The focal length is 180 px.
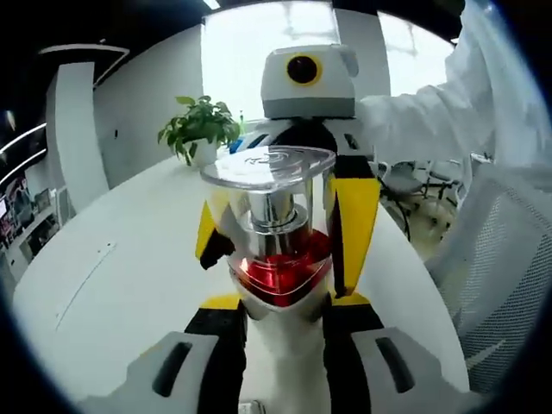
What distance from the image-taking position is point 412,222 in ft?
5.247

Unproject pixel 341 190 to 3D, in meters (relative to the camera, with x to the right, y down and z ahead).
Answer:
(0.027, -0.007, 0.075)

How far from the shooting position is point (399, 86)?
5.497 ft

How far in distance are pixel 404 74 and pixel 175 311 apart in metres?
3.047

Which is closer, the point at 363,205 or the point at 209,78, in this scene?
the point at 363,205

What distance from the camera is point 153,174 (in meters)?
0.799

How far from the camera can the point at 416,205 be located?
1.841 metres

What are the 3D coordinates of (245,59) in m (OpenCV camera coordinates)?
(-0.432, -1.883, 1.730)

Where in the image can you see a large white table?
(111,259)

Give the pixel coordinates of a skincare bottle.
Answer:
[274,207]

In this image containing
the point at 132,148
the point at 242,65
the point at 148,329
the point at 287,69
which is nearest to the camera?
the point at 287,69

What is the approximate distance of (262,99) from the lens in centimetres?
13.3

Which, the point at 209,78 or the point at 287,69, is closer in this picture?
the point at 287,69

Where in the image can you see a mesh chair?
(504, 259)

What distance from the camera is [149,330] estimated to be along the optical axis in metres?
0.134

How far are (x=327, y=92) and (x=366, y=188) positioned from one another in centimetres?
8.8

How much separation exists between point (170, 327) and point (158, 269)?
0.111 meters

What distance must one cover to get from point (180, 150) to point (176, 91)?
2038mm

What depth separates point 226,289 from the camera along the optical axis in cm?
20.1

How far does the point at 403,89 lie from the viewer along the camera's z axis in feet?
5.526

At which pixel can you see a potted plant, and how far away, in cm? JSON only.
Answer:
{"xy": [196, 128], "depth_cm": 64.9}
